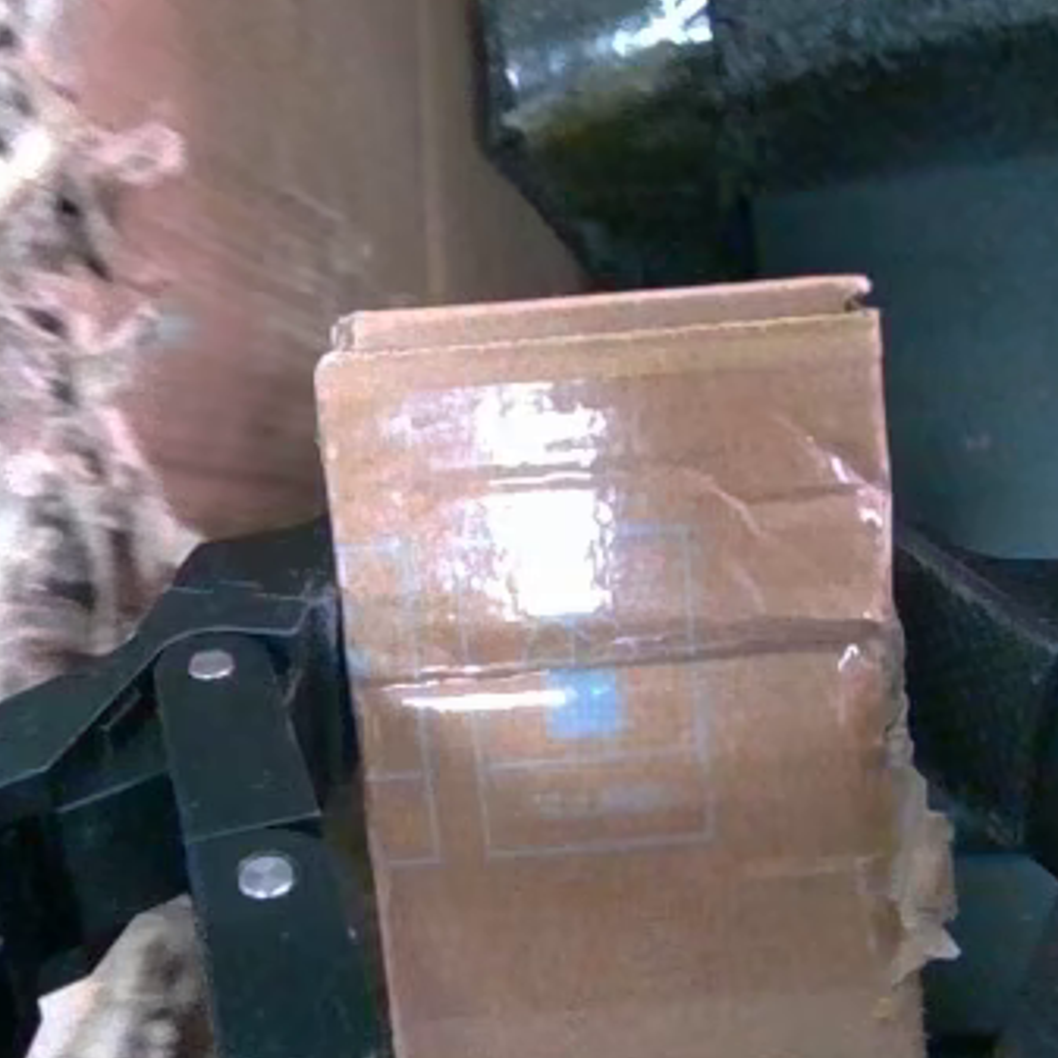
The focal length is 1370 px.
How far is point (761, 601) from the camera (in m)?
0.141
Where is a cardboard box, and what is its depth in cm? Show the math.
Location: (660, 842)
Edge pixels: (366, 736), (900, 672)
Size in the image = √((900 - 366)² + (736 - 672)²) = 538 px
True size ≈ 5.6 cm
Depth = focal length · true size / size in the image = 1370 · 5.6 / 538 = 14.3 cm
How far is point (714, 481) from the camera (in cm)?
14.0
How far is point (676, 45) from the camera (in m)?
0.288
